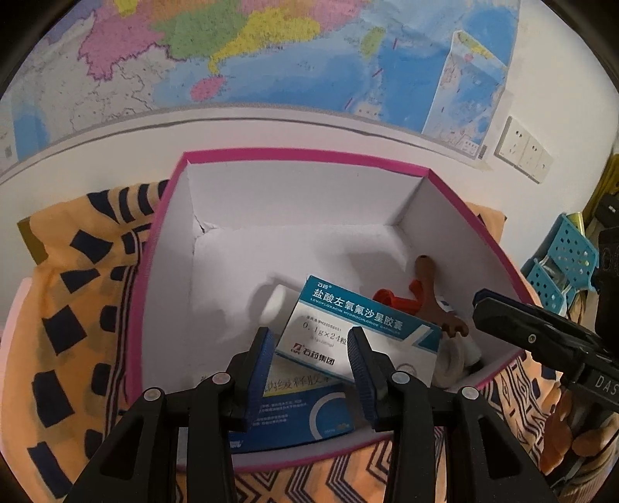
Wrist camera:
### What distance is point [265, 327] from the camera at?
~11.5 centimeters

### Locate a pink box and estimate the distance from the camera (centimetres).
[155, 248], 12.0 centimeters

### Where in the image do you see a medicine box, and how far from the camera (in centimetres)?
[380, 345], 15.8 centimeters

